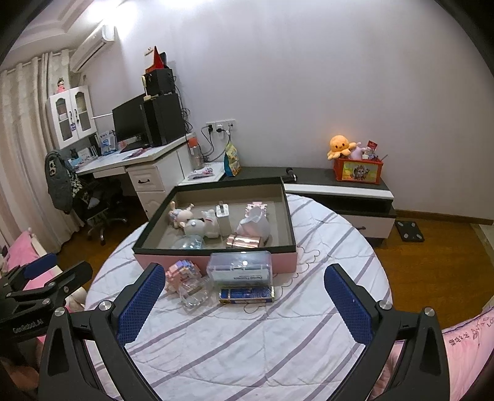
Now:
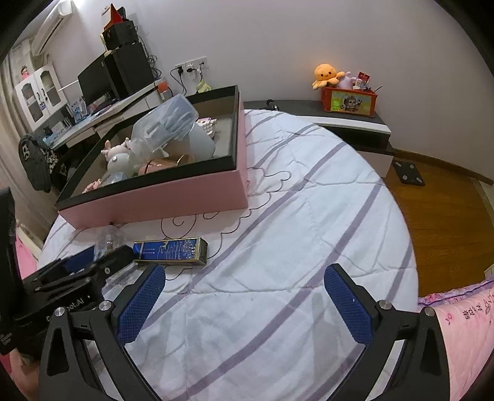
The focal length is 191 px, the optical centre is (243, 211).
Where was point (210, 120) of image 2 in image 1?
[263, 205]
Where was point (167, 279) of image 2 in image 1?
[249, 312]
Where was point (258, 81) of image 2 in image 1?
[279, 149]
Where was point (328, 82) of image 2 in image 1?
[341, 153]
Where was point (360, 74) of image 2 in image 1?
[369, 143]
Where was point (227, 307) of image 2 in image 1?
[289, 324]
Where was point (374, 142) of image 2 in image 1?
[379, 207]
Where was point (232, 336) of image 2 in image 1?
[293, 339]
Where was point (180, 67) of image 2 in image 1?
[210, 125]
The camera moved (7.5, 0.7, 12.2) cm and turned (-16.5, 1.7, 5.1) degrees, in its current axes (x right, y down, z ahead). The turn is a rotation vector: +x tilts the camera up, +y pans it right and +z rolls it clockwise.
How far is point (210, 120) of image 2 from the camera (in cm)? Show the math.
Match in image 1: (263, 205)
Lens distortion: too large to triangulate
Estimated depth ~ 25.9 cm
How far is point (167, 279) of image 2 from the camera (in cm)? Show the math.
Match in image 1: (249, 312)
Lens distortion: too large to triangulate
Estimated depth ~ 14.7 cm
